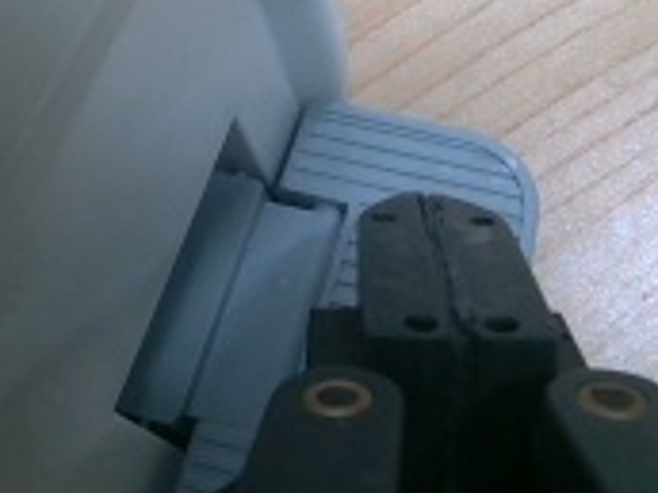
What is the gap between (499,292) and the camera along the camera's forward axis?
8.2cm

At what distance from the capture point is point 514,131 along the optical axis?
140 millimetres

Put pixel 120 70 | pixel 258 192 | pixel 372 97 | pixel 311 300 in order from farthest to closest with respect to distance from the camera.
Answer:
1. pixel 372 97
2. pixel 258 192
3. pixel 311 300
4. pixel 120 70

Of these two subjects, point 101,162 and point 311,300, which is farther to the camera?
point 311,300

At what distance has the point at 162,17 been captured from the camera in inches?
3.19

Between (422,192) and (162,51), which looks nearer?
(162,51)

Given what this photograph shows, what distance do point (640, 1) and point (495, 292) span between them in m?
0.09

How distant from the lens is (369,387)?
2.82 inches

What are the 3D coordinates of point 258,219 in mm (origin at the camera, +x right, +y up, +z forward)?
(-10, 4, 124)

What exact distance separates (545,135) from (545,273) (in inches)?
0.98

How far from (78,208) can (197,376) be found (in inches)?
1.07

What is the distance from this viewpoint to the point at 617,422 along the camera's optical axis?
0.222ft

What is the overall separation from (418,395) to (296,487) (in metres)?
0.02

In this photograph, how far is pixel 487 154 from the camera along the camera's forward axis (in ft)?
0.39

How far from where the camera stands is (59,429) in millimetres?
76

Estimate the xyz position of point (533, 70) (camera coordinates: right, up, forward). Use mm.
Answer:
(36, 31, 144)

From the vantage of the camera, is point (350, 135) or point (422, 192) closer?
point (422, 192)

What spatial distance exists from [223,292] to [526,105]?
64 millimetres

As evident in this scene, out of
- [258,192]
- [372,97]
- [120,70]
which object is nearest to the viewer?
[120,70]

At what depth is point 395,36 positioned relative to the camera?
0.501 feet

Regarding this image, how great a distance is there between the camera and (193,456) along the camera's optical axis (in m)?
0.09

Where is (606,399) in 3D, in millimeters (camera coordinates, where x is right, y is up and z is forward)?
(24, -13, 72)
